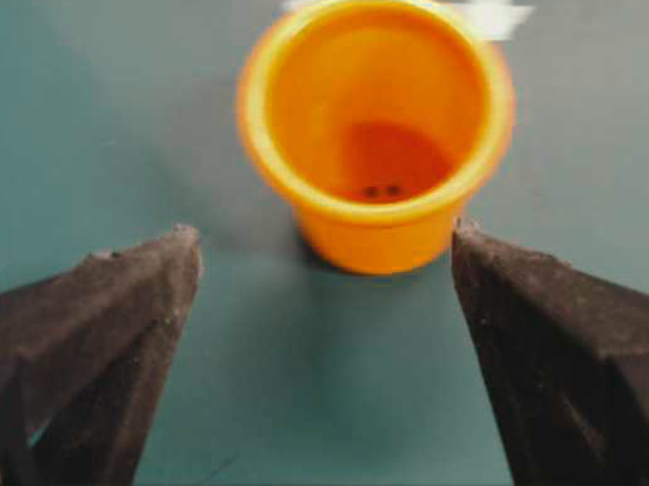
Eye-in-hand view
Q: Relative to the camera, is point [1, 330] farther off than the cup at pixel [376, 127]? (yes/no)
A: No
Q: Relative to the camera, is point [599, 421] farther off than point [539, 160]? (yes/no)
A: No
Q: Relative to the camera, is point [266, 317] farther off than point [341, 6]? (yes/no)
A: Yes
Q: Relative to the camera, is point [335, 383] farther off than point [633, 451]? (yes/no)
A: Yes
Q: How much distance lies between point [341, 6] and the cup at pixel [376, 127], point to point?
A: Approx. 4.7cm
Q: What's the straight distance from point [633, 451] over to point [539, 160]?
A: Approx. 14.4cm
